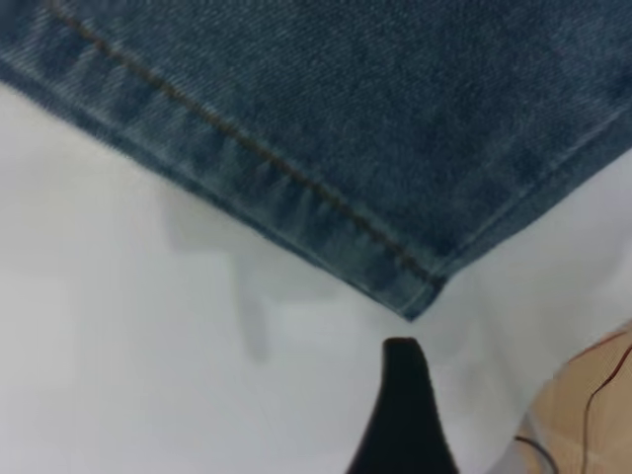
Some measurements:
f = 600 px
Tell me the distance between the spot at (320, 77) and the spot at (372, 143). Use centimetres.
It comes to 2.0 cm.
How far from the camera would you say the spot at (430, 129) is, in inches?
About 5.6 in.
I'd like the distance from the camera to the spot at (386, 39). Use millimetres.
Roughly 134 mm.
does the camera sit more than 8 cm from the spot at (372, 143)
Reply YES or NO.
YES
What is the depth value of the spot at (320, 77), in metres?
The camera is 0.138 m from the spot at (320, 77).
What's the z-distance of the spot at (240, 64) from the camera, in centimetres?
Depth: 13.8 cm.
